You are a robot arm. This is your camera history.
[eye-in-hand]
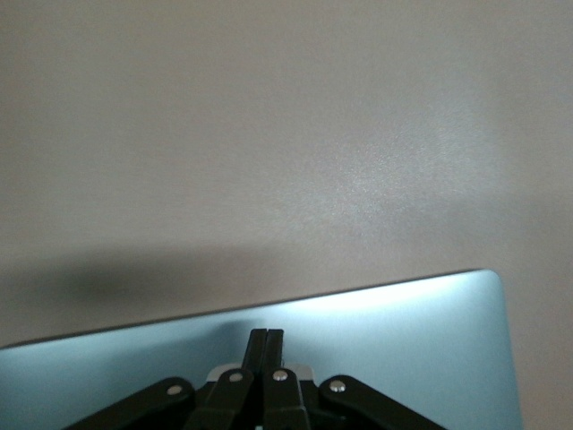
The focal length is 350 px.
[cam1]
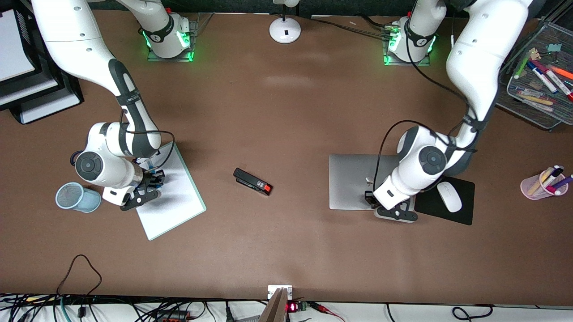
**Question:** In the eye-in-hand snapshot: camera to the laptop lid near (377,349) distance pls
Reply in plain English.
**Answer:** The estimated depth of the laptop lid near (377,349) from the camera is 8.2 inches.

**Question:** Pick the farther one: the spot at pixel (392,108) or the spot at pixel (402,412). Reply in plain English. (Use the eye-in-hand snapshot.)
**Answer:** Measured from the camera, the farther of the spot at pixel (392,108) and the spot at pixel (402,412) is the spot at pixel (392,108).

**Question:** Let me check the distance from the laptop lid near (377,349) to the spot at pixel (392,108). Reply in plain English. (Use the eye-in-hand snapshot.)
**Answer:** In the real scene, the laptop lid near (377,349) and the spot at pixel (392,108) are separated by 5.9 inches, point to point.

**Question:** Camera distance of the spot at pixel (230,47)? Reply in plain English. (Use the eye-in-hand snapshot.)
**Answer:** The image puts the spot at pixel (230,47) at a depth of 8.3 inches.

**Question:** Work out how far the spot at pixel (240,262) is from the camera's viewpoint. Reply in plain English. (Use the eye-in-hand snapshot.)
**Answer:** The image puts the spot at pixel (240,262) at a depth of 8.1 inches.

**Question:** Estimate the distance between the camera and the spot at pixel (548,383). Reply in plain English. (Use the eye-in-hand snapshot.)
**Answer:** Looking through the camera, the spot at pixel (548,383) is about 9.0 inches away.

